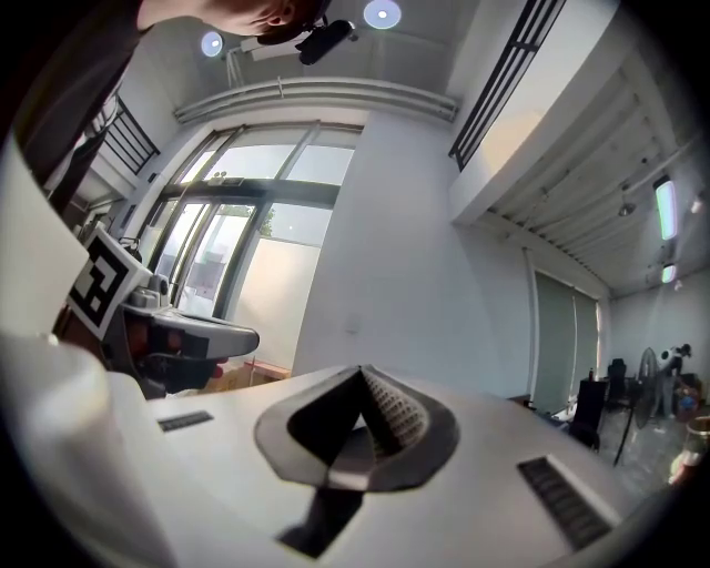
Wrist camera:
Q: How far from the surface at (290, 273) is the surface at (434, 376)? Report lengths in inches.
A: 63.2 inches
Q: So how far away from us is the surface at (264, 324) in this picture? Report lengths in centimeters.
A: 145.0 centimeters
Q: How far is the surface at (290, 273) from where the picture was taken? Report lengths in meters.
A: 1.613 meters
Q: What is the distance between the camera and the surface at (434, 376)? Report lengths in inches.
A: 45.0 inches
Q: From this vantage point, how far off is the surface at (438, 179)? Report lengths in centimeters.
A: 173.7 centimeters
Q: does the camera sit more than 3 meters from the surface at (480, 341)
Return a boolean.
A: False
